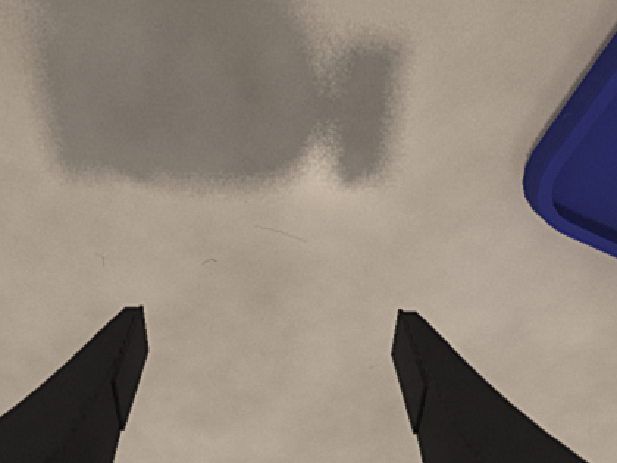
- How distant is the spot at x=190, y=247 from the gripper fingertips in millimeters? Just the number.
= 87
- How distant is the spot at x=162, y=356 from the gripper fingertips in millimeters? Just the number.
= 120
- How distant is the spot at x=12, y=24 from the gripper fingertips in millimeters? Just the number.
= 140
